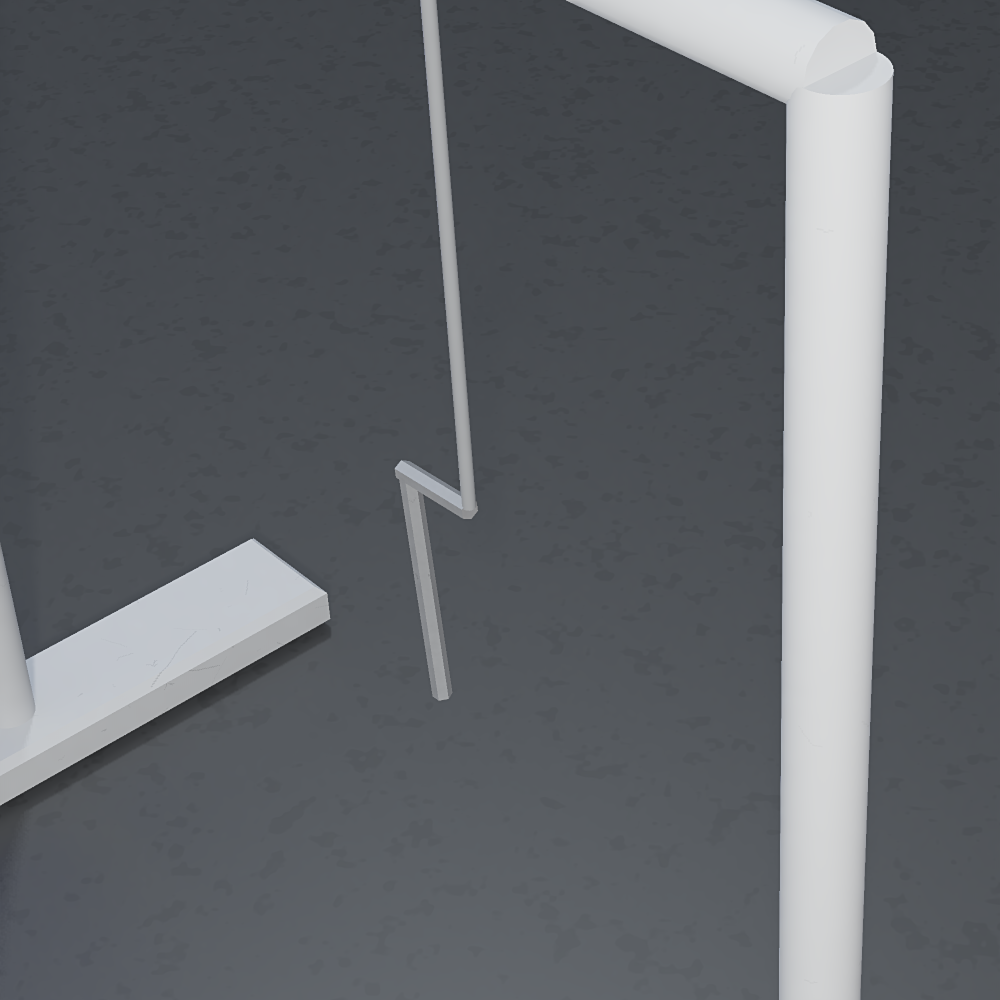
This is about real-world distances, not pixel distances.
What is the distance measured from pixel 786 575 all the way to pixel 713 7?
0.075 m

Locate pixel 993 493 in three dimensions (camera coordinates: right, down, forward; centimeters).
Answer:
(12.5, -0.2, 67.5)

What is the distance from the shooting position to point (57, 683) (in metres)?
0.618

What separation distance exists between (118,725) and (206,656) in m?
0.027

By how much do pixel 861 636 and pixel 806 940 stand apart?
0.055m

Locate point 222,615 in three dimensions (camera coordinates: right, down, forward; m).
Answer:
(-0.066, 0.027, 0.635)

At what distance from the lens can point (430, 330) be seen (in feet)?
2.459

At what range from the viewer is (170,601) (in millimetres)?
640

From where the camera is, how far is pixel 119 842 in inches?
23.31

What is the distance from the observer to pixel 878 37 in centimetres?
87.3

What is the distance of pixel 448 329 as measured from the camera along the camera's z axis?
1.259 ft

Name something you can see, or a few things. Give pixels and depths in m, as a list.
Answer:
- hex key [423,563]: 0.422 m

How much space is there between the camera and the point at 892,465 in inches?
27.04

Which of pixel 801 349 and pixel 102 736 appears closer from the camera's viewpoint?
pixel 801 349

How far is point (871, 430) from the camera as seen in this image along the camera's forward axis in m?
0.321

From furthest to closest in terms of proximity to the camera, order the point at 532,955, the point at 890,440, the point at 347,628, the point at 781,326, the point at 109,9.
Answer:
the point at 109,9
the point at 781,326
the point at 890,440
the point at 347,628
the point at 532,955

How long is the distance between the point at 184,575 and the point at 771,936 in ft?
0.579

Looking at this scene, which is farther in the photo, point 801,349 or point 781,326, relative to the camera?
point 781,326
